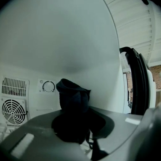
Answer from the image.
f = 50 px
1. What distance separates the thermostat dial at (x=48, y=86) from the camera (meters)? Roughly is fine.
0.16 metres
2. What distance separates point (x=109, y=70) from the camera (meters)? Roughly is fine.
0.09 metres
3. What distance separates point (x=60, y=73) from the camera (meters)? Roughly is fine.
0.16 metres
